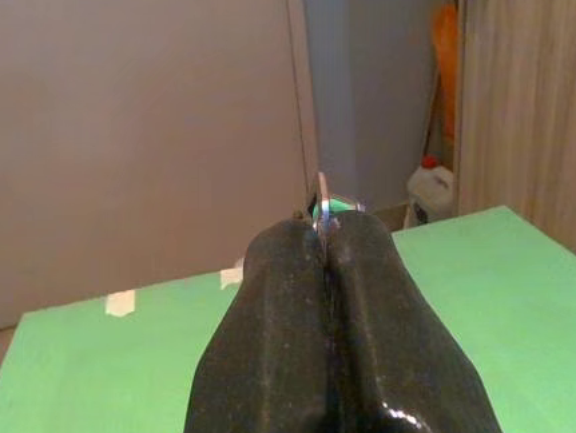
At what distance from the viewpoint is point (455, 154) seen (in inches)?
41.17

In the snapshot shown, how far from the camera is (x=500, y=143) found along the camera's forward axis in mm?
907

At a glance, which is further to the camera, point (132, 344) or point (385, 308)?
point (132, 344)

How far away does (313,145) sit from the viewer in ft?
4.133

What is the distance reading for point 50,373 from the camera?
514 mm

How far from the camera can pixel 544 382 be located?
17.34 inches

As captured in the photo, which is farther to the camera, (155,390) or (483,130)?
(483,130)

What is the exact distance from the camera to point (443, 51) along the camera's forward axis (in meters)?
1.081

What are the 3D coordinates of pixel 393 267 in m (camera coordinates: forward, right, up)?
(0.076, 0.015, -0.007)

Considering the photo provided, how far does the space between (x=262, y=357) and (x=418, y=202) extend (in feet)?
3.898

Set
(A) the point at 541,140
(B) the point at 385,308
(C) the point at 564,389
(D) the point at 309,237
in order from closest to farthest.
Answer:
1. (B) the point at 385,308
2. (D) the point at 309,237
3. (C) the point at 564,389
4. (A) the point at 541,140

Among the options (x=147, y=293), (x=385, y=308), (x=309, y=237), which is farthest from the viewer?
(x=147, y=293)

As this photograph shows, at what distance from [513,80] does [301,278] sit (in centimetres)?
86.3

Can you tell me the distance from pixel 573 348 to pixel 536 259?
13.1 cm

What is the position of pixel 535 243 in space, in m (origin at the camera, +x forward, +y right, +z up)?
(0.603, 0.270, -0.030)

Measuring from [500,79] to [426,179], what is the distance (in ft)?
1.214

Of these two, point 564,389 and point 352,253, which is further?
point 564,389

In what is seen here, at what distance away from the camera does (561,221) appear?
0.813 meters

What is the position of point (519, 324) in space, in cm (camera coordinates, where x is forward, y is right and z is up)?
(50.2, 20.9, -9.7)

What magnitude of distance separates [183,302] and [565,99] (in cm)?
57.3

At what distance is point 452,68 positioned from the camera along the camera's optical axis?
1.070 metres

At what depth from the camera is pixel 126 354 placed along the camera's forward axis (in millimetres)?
523

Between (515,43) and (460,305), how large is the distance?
47.8cm
